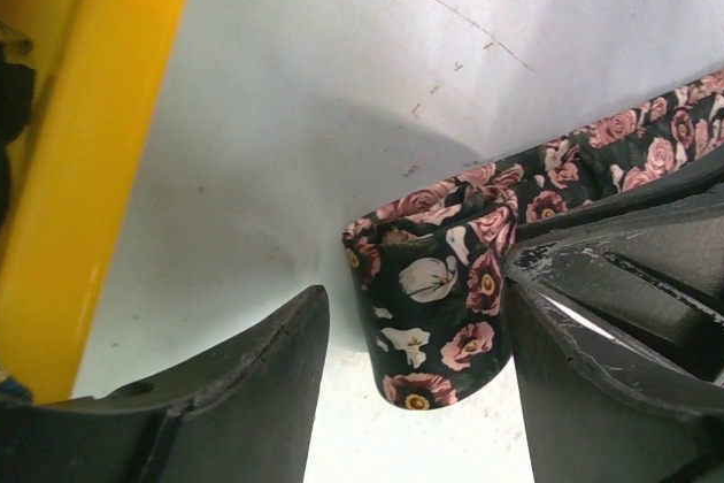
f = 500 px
Would cropping away the right half of this picture keep the part of the yellow tray located at (93, 7) in view? Return JSON.
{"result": "yes"}
With pixel columns counted from the left edge, is the yellow tray located at (93, 7)'s column minus the centre column negative or positive? Return JSON.
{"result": "negative"}
